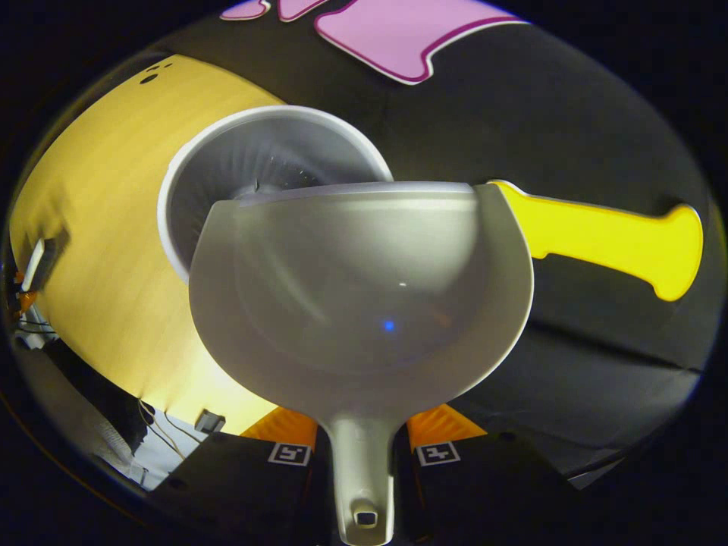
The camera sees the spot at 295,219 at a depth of 16.1 cm.
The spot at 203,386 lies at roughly 35.6 cm from the camera.
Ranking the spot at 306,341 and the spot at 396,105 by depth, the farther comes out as the spot at 396,105.
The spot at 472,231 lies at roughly 15.7 cm from the camera.
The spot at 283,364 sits 13.0 cm from the camera.
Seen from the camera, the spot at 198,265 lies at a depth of 12.9 cm.
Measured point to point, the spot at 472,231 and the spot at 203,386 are 52.9 cm apart.
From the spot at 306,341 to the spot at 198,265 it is 9.1 cm.
